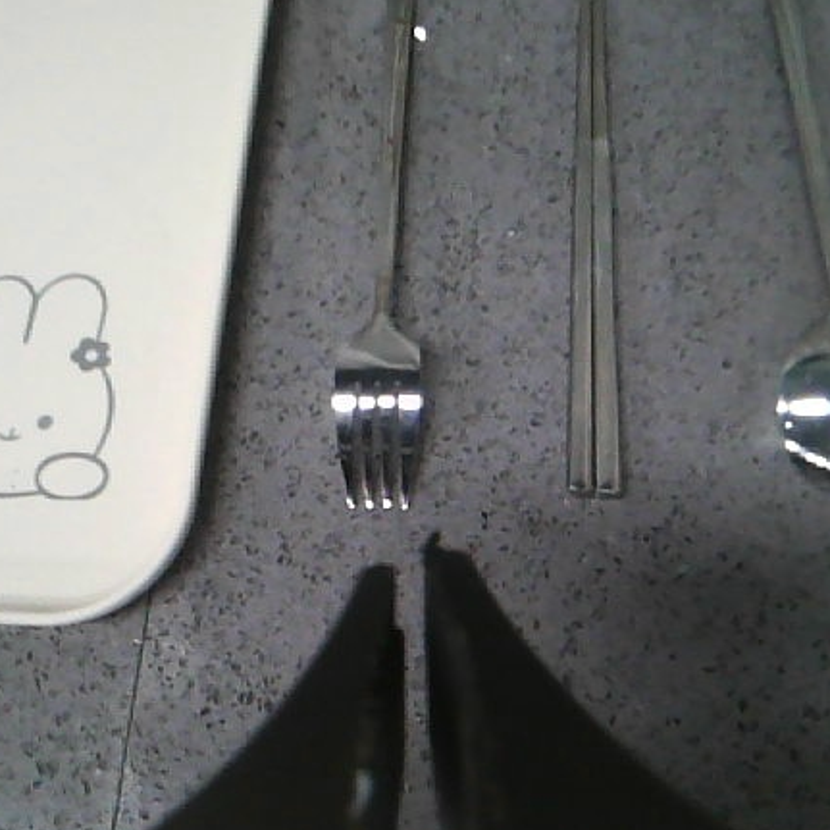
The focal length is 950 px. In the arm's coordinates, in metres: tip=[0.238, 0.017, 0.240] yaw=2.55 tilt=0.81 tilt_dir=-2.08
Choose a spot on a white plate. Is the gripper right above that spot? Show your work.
White plate: pixel (22, 104)
Going straight down, the gripper lands at: (471, 728)
Gap right in the picture ≈ -0.141 m
Gap up in the picture ≈ 0.201 m
Picture right, in the arm's axes = (cos(yaw), sin(yaw)) = (cos(2.55), sin(2.55)) = (-0.830, 0.558)
Picture up, in the arm's axes = (-sin(yaw), cos(yaw)) = (-0.558, -0.830)
Move = gap right · picture right + gap up · picture up = -0.141 · (-0.830, 0.558) + 0.201 · (-0.558, -0.830) = (0.005, -0.246) m
Target = tip + move = (0.238, 0.017) + (0.005, -0.246) = (0.243, -0.229) m
Distance to move = √(0.005² + (-0.246)²) = 0.246 m
Lined up (within 0.02 m)? 0.246 ≥ 0.02, so no
